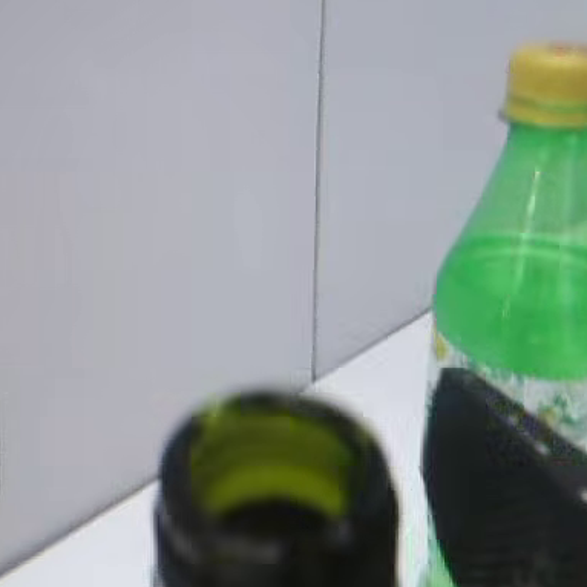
Should the TCP slide left or right to align with the bottle at x=537, y=298?
Answer: Right.
What is the projected distance from the fingertips to the bottle at x=537, y=298 along the approach direction, in mm?
Answer: 98 millimeters.
